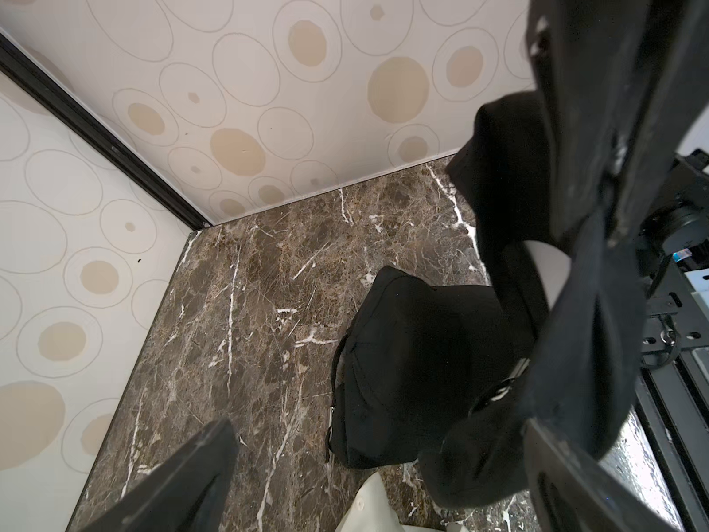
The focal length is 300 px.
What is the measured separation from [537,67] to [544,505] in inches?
4.92

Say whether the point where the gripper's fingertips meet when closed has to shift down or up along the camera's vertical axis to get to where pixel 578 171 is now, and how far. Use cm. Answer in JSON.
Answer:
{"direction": "up", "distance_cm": 7.6}

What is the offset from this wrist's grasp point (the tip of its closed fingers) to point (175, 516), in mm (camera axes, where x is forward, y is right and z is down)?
(-22, -49, 5)

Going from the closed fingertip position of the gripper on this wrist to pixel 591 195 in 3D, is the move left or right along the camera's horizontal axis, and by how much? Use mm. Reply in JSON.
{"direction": "right", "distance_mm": 66}

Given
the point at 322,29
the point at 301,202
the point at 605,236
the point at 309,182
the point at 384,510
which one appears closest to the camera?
the point at 605,236

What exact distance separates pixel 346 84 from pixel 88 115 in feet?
1.531

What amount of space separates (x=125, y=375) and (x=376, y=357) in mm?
530

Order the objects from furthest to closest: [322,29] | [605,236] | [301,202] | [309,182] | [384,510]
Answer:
1. [309,182]
2. [301,202]
3. [322,29]
4. [384,510]
5. [605,236]

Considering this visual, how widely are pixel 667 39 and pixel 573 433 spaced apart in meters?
0.111

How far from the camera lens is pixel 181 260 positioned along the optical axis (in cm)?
67.0

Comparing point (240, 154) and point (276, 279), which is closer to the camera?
point (276, 279)

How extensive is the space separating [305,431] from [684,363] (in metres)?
0.398

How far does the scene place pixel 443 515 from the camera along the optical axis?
0.275 m

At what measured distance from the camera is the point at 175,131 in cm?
59.4

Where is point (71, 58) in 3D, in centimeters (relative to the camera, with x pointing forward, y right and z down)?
(50.5, -44.7, -30.9)

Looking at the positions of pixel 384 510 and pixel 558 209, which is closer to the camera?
pixel 558 209

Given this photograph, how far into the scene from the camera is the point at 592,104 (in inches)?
2.95

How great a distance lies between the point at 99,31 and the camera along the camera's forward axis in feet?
1.547

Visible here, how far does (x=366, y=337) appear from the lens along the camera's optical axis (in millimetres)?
321

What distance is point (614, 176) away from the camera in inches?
3.33

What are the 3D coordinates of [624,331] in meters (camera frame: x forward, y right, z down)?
(0.093, 0.091, 0.021)

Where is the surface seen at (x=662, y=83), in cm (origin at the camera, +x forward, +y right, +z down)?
(6.8, 7.7, -4.3)

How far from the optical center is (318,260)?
510 millimetres

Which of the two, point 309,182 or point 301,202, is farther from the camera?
point 309,182

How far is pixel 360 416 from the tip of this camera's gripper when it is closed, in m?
0.207

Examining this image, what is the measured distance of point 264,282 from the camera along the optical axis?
0.534 m

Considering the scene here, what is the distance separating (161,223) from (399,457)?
68.2cm
